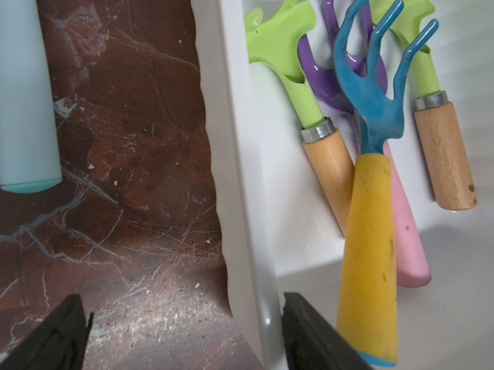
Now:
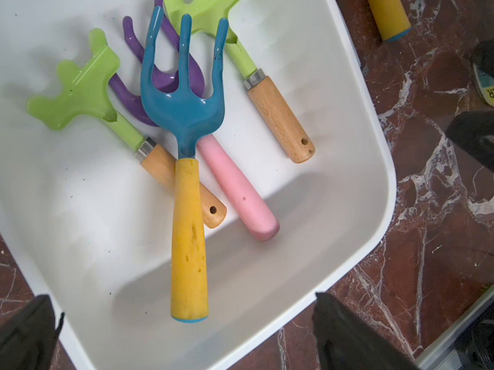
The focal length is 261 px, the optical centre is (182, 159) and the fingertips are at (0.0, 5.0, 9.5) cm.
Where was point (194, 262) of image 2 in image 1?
[391, 285]
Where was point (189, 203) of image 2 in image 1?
[385, 209]
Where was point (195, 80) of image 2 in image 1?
[380, 76]
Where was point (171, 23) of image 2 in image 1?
[370, 6]
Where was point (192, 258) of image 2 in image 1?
[390, 280]
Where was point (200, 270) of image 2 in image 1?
[395, 298]
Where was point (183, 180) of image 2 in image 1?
[378, 179]
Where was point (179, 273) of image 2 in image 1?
[370, 293]
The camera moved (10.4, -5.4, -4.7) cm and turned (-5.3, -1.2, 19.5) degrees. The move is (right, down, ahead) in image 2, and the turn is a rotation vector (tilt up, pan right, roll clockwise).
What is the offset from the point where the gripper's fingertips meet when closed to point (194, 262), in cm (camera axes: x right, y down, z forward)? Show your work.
In image 1: (391, 285)
Lens distortion: small
With the camera's turn undone = (391, 285) rotated by (5.3, 1.2, -19.5) degrees = (420, 183)
Shift in x = 420 − 194 = 226 px
Pixels from centre = 420 − 182 = 238 px
Depth = (focal length × move right − pixels from centre × move ahead) ÷ shift = (261 × 10.4 − 238 × (-4.7)) ÷ 226 = (2714.4 − (-1118.6)) ÷ 226 = 3833 ÷ 226 = 17.0 cm
Right of the camera ≈ 0.7 cm
Down from the camera ≈ 6.2 cm
From the fingertips = (right, down, depth) − fingertips = (0.7, 6.2, 17.0) − (0.0, 5.0, 9.5) = (0.7, 1.2, 7.5) cm
Between the fingers? no
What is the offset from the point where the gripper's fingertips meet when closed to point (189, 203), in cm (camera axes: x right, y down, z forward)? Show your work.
In image 1: (385, 209)
Lens distortion: small
With the camera's turn undone = (385, 209) rotated by (5.3, 1.2, -19.5) degrees = (395, 113)
Shift in x = 395 − 189 = 206 px
Pixels from centre = 395 − 182 = 213 px
Depth = (focal length × move right − pixels from centre × move ahead) ÷ shift = (261 × 10.4 − 213 × (-4.7)) ÷ 206 = (2714.4 − (-1001.1)) ÷ 206 = 3715.5 ÷ 206 = 18.0 cm
Right of the camera ≈ 0.4 cm
Down from the camera ≈ 2.8 cm
From the fingertips = (right, down, depth) − fingertips = (0.4, 2.8, 18.0) − (0.0, 5.0, 9.5) = (0.4, -2.2, 8.5) cm
Between the fingers? no
